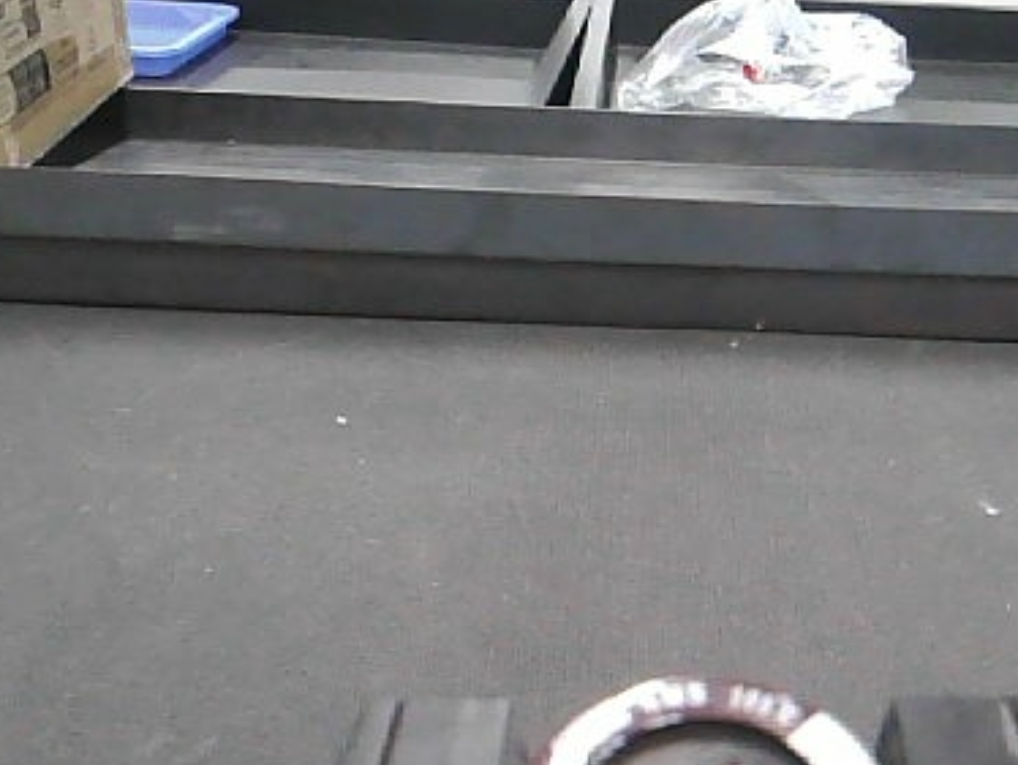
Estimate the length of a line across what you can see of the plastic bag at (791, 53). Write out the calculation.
Actual span ~ 26.3 cm
Edges: (653, 47), (904, 59)
Apparent span = sqrt((904 - 653)**2 + (59 - 47)**2) = 251 px
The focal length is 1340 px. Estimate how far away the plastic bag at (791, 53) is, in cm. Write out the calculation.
Distance from the camera = focal length * actual span / apparent span = 1340 * 26.3 / 251 = 140.4 cm
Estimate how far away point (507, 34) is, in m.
1.649
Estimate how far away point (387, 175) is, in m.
0.931
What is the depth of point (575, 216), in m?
0.724
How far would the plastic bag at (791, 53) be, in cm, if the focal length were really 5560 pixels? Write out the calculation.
Distance from the camera = focal length * actual span / apparent span = 5560 * 26.3 / 251 = 582.6 cm
